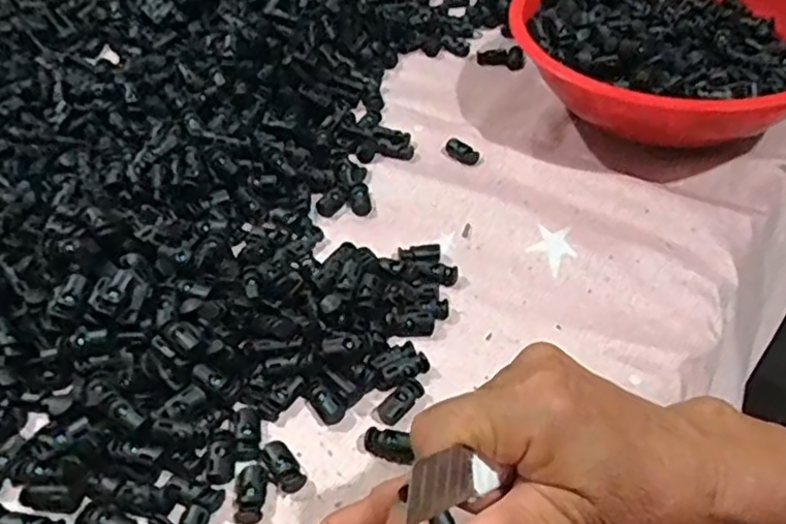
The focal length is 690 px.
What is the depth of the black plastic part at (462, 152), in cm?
52.4
